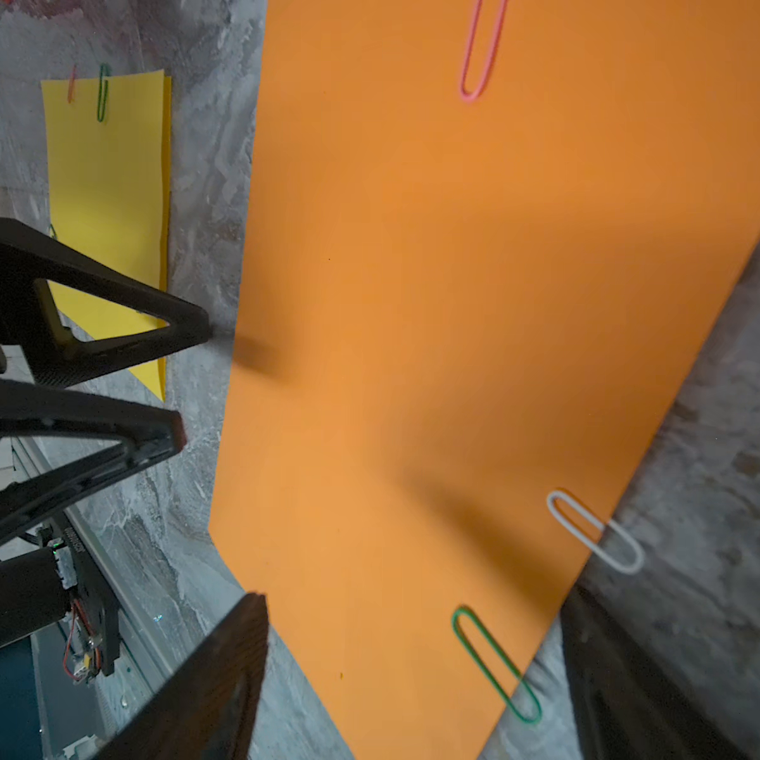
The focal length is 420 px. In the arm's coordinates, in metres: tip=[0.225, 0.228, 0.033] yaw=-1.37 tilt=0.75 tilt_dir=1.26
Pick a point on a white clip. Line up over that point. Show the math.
White clip: pixel (595, 531)
Going straight down, the gripper lands at: (475, 571)
Gap right in the image ≈ 0.029 m
Gap up in the image ≈ 0.020 m
Image right, in the arm's axes = (cos(yaw), sin(yaw)) = (cos(-1.37), sin(-1.37)) = (0.199, -0.980)
Image up, in the arm's axes = (-sin(yaw), cos(yaw)) = (0.980, 0.199)
Move = gap right · image right + gap up · image up = 0.029 · (0.199, -0.980) + 0.020 · (0.980, 0.199) = (0.025, -0.024) m
Target = tip + move = (0.225, 0.228) + (0.025, -0.024) = (0.250, 0.204) m
Distance to move = √(0.025² + (-0.024)²) = 0.035 m
Lined up to begin with (within 0.02 m)? 0.035 ≥ 0.02, so no
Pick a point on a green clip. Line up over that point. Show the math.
Green clip: pixel (496, 664)
Going straight down, the gripper lands at: (475, 571)
Gap right in the image ≈ 0.006 m
Gap up in the image ≈ -0.022 m
Image right, in the arm's axes = (cos(yaw), sin(yaw)) = (cos(-1.37), sin(-1.37)) = (0.199, -0.980)
Image up, in the arm's axes = (-sin(yaw), cos(yaw)) = (0.980, 0.199)
Move = gap right · image right + gap up · image up = 0.006 · (0.199, -0.980) + (-0.022) · (0.980, 0.199) = (-0.020, -0.010) m
Target = tip + move = (0.225, 0.228) + (-0.020, -0.010) = (0.205, 0.218) m
Distance to move = √((-0.020)² + (-0.010)²) = 0.022 m
Lined up to begin with (within 0.02 m)? 0.022 ≥ 0.02, so no
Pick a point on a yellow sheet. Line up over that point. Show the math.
Yellow sheet: pixel (107, 184)
Going straight down, the gripper lands at: (475, 571)
Gap right in the image ≈ -0.247 m
Gap up in the image ≈ 0.133 m
Image right, in the arm's axes = (cos(yaw), sin(yaw)) = (cos(-1.37), sin(-1.37)) = (0.199, -0.980)
Image up, in the arm's axes = (-sin(yaw), cos(yaw)) = (0.980, 0.199)
Move = gap right · image right + gap up · image up = -0.247 · (0.199, -0.980) + 0.133 · (0.980, 0.199) = (0.081, 0.269) m
Target = tip + move = (0.225, 0.228) + (0.081, 0.269) = (0.306, 0.497) m
Distance to move = √(0.081² + 0.269²) = 0.281 m
Lined up to begin with (within 0.02 m)? 0.281 ≥ 0.02, so no
